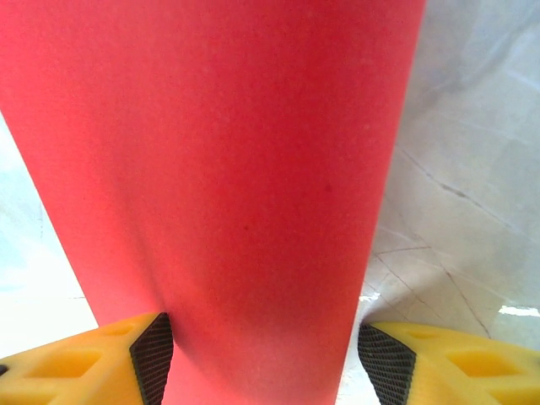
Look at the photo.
Determine the lateral and vertical displacement of the end effector required to align it with the red paper at <229, 186> in the gripper frame. A rough figure will do. Answer in a sentence.

The end effector points straight at the red paper at <229, 186> after shifting 1 cm left and 5 cm up.

Give the depth of the red paper at <229, 186> relative to the camera. A rough figure will do. Answer in a sentence.

The red paper at <229, 186> has a depth from the camera of 7 cm.

